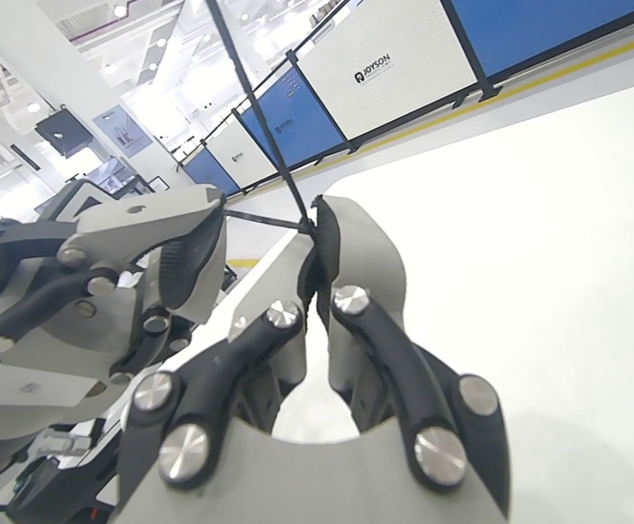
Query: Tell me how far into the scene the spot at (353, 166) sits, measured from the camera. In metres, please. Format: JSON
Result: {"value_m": 2.70}
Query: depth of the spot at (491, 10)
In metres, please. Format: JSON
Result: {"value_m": 1.75}
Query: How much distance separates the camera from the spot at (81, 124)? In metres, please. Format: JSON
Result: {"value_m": 3.99}
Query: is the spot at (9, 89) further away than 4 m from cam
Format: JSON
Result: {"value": true}
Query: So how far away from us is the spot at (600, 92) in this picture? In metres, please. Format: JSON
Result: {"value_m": 1.35}
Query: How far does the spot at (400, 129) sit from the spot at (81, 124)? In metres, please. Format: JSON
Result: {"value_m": 3.92}
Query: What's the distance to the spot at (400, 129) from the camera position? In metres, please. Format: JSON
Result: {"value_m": 2.59}
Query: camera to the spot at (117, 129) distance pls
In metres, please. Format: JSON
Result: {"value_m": 4.14}
